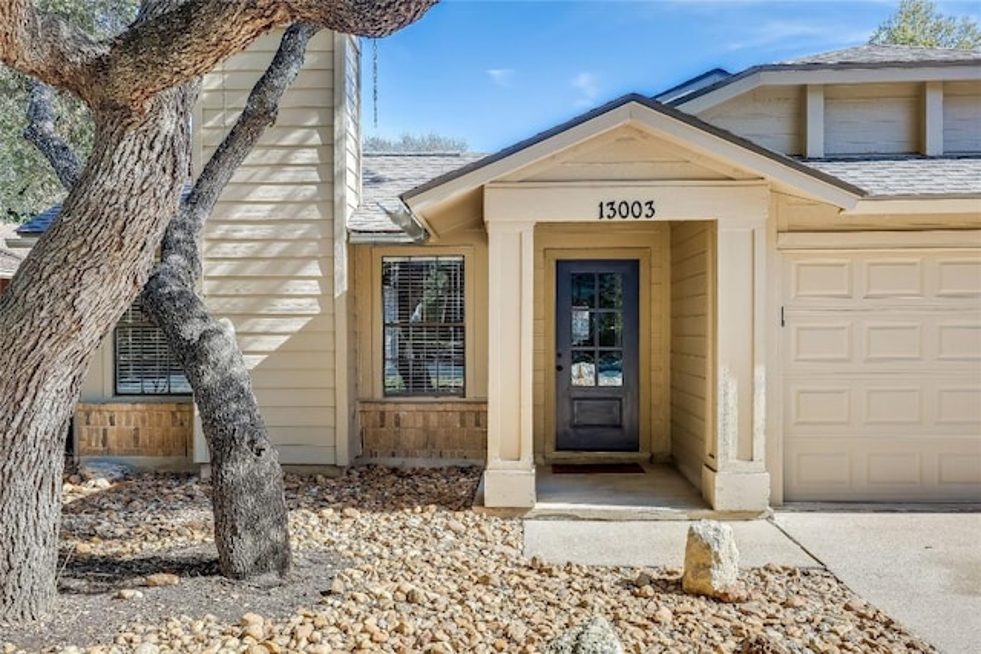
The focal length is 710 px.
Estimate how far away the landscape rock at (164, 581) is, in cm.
395.5
